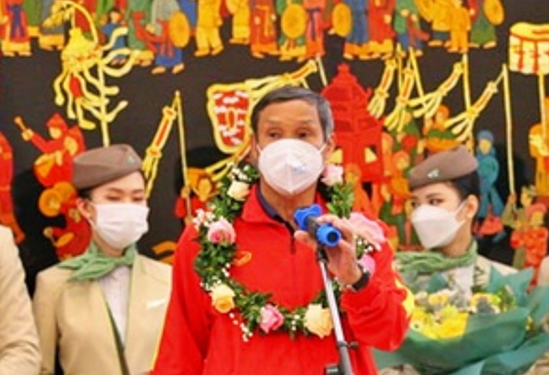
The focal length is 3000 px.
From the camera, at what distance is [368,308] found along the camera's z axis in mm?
7251

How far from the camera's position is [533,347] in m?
10.3

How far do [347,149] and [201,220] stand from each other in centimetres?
412

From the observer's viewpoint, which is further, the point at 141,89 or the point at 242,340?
the point at 141,89

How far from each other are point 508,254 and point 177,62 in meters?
1.54

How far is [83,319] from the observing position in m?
10.8

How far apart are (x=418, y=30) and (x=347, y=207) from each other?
428cm

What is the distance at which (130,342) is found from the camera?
10784mm

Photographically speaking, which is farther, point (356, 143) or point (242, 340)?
point (356, 143)

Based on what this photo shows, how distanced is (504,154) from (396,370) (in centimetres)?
156

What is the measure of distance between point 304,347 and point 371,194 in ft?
14.4

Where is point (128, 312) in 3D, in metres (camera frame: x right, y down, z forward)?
(-0.53, 0.45, 10.86)

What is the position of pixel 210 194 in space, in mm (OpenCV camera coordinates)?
(-246, 25, 11610)

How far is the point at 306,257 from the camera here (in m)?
7.59

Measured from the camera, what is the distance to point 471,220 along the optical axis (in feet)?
37.0

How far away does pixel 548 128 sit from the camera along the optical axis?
12.1 m

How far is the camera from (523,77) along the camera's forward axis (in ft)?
39.6

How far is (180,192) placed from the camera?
11630mm

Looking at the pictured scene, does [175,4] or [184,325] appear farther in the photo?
[175,4]

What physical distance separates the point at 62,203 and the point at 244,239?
3847 millimetres

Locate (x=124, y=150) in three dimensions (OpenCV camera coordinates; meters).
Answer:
(-0.55, -0.13, 10.99)
